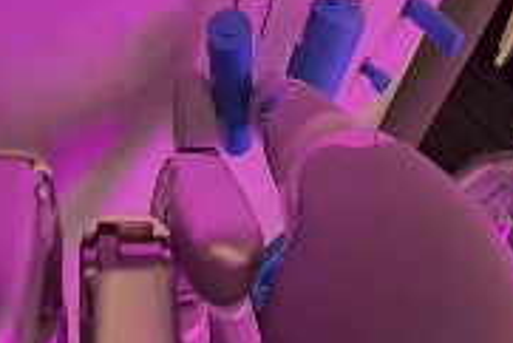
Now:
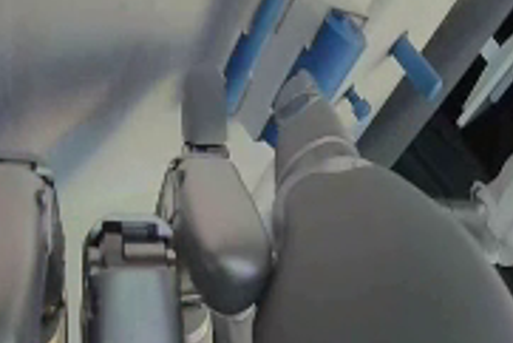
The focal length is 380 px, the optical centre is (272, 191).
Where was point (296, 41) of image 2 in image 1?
[284, 39]
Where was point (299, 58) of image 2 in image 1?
[292, 55]
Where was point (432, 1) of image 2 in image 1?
out of view
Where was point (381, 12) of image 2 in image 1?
out of view
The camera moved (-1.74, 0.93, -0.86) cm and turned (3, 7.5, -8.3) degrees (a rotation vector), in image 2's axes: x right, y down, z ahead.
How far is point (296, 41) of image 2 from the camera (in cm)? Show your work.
In image 1: (284, 39)
Lens distortion: too large to triangulate
Estimated depth ≈ 14.8 cm
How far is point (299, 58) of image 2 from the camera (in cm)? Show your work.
In image 1: (292, 55)
Lens distortion: too large to triangulate
Estimated depth ≈ 15.4 cm
